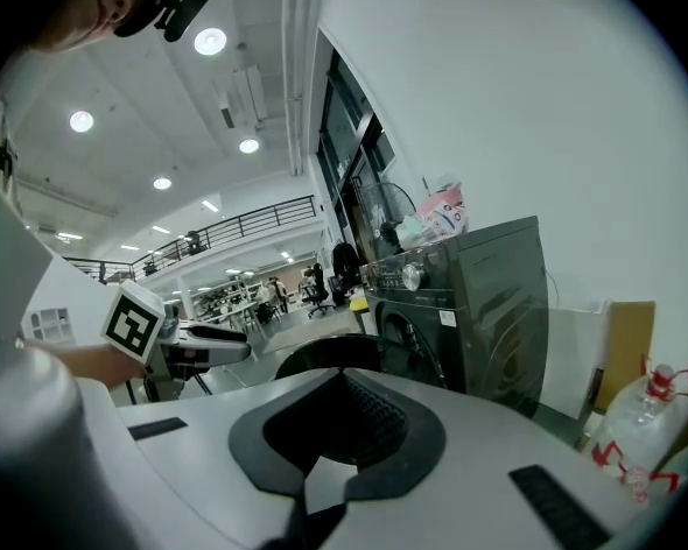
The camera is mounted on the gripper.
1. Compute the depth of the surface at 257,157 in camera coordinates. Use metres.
Looks like 4.792 m.
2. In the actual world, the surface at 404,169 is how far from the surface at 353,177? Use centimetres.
Estimated: 208.4 cm.
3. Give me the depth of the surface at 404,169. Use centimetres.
Roughly 137.4 cm from the viewpoint.
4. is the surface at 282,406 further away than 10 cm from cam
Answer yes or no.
No
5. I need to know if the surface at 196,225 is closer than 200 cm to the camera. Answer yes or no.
No
